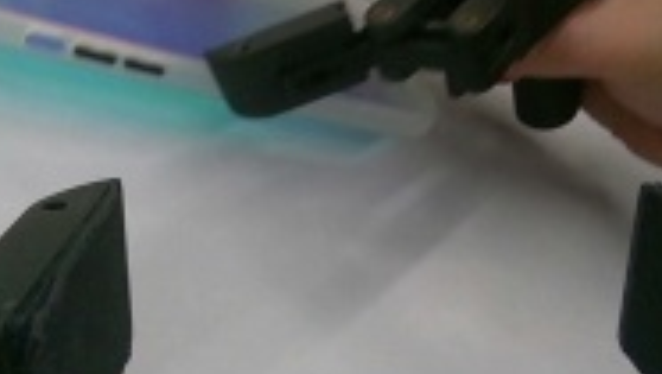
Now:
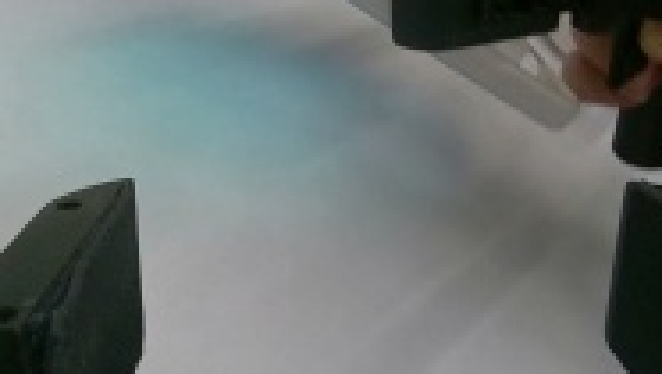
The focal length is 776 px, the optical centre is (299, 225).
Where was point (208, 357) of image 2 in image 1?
[259, 303]
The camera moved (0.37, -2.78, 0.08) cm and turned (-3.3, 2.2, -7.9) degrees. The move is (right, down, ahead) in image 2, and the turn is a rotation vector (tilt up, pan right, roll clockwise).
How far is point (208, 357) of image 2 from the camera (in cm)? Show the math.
In image 1: (259, 303)
Lens distortion: small
With the camera's turn undone = (259, 303) rotated by (3.3, -2.2, 7.9) degrees = (222, 250)
Disparity in y = 250 - 357 = -107 px
Pixels from centre = 250 - 225 = 25 px
Depth = (focal length * move down - pixels from centre * move ahead) / disparity = (776 * (-2.78) - 25 * 0.08) / (-107) = (-2157.28 - 2) / (-107) = -2159.28 / (-107) = 20.2 cm
